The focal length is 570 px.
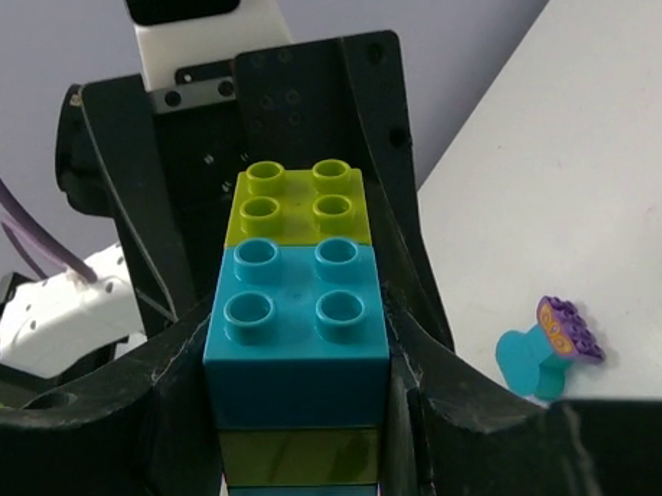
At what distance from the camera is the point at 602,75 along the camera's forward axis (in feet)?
1.788

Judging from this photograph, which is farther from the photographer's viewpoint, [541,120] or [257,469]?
[541,120]

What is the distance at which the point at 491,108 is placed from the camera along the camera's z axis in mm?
684

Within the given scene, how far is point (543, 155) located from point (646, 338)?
223mm

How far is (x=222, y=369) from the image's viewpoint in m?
0.097

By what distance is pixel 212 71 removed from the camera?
212 mm

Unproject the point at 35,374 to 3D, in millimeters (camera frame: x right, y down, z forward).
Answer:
(-233, 99, 443)

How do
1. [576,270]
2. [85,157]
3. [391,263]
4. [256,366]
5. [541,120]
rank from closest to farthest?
[256,366], [391,263], [85,157], [576,270], [541,120]

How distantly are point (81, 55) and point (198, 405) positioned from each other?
633 millimetres

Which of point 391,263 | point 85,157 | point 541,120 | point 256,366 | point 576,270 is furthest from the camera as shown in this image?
point 541,120

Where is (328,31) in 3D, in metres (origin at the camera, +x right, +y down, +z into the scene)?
(-0.004, -0.258, 0.661)

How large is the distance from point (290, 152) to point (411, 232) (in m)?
0.058

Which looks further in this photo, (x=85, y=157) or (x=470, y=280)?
(x=470, y=280)

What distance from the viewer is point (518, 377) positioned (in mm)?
505

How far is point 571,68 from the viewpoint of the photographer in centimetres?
58.3

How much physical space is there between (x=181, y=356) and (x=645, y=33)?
0.567 m

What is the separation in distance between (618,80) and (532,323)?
0.802 feet

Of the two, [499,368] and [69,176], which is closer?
[69,176]

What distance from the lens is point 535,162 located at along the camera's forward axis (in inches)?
23.49

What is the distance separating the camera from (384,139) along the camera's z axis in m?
0.194

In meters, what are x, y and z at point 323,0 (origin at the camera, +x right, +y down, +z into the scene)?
(-0.008, -0.285, 0.637)

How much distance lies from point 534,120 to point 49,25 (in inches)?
21.17

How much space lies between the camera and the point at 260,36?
21.3 cm
